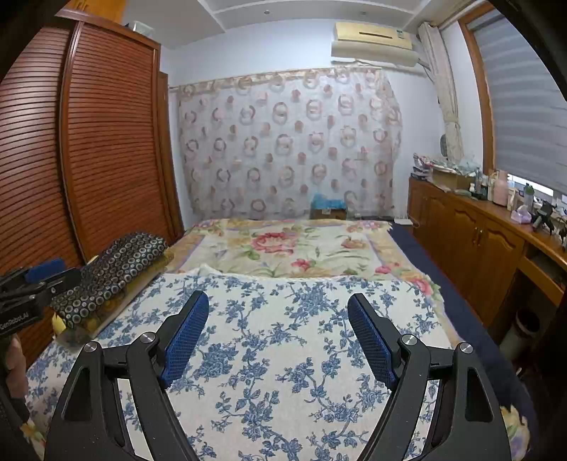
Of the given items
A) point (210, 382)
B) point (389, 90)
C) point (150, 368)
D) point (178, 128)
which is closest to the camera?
point (150, 368)

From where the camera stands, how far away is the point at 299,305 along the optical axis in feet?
1.144

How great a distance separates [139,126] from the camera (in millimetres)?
925

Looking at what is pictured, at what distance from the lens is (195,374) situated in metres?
0.219

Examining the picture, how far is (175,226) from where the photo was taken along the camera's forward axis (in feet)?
4.497

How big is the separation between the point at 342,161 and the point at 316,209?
52.4 cm

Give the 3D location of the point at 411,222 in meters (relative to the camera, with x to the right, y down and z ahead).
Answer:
(1.332, -0.125, 1.906)

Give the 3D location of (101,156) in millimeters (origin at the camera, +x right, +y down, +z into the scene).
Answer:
(-808, -353, 696)

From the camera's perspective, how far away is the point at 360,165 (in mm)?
1875

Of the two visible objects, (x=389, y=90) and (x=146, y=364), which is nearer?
(x=146, y=364)

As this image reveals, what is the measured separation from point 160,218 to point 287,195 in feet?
4.054

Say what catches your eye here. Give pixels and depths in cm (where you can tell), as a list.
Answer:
- bed (301, 248): 114.1 cm
- long wooden cabinet (478, 234)

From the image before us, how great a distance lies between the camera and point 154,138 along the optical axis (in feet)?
3.517

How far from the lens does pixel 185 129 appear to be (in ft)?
6.303

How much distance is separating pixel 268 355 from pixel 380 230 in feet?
3.963

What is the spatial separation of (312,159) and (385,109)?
883mm

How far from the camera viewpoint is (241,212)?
2.197 m

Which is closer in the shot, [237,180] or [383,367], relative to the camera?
[383,367]
